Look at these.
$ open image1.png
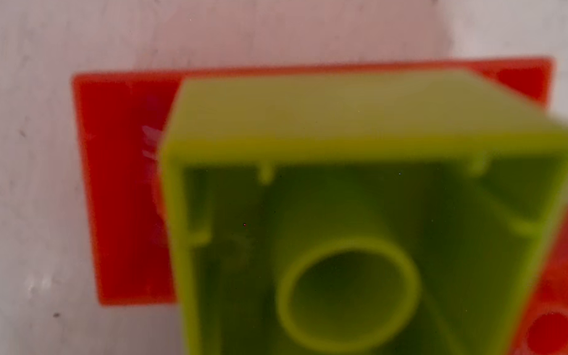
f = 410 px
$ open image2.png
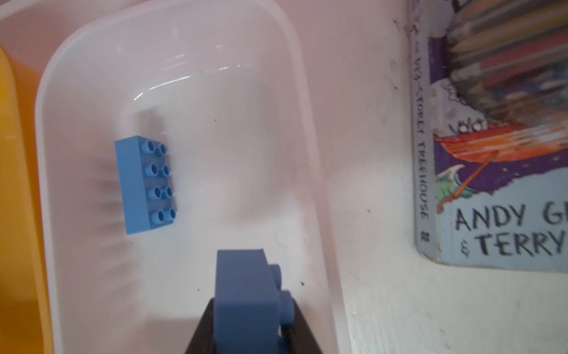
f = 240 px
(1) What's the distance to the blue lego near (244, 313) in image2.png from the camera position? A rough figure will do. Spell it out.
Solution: seven centimetres
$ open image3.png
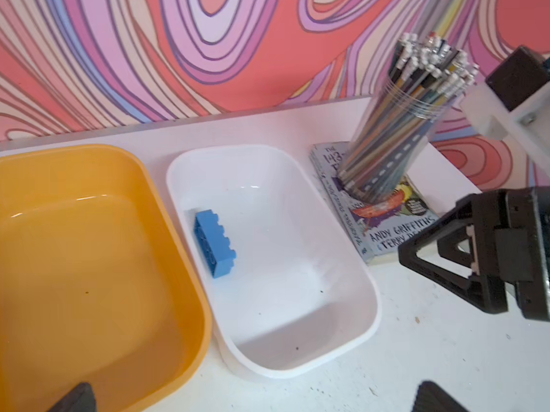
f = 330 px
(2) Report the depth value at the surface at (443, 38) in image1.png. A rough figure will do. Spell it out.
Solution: eight centimetres
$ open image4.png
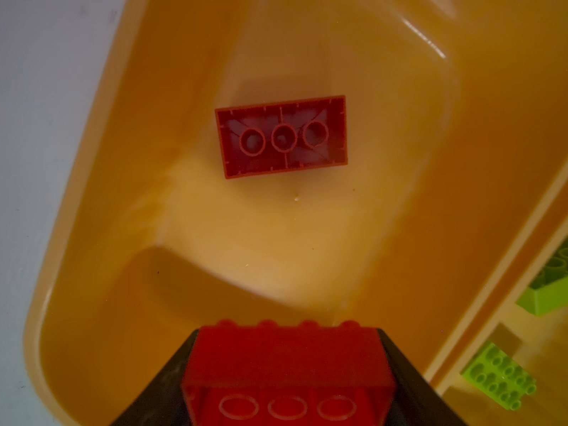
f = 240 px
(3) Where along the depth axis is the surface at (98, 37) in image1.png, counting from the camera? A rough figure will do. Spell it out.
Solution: seven centimetres
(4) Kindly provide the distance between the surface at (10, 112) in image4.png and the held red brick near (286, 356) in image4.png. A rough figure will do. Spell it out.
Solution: eighteen centimetres
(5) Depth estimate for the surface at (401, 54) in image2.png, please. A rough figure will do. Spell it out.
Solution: eighteen centimetres
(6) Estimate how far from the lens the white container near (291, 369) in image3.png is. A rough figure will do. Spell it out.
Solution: twenty-five centimetres
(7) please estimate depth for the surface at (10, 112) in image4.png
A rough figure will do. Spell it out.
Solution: thirteen centimetres
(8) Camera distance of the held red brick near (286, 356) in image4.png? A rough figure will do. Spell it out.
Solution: seven centimetres
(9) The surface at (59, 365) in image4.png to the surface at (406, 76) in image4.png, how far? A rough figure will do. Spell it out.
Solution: twenty-one centimetres
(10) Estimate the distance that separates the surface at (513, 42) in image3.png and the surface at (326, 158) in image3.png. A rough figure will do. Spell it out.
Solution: thirty-eight centimetres
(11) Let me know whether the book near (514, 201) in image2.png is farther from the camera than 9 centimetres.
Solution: yes
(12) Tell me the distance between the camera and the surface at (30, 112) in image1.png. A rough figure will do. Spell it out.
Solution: seven centimetres
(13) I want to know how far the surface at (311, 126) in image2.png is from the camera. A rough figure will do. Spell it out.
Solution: twelve centimetres
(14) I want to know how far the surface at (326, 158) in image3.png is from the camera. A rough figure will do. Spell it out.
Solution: fifty-one centimetres
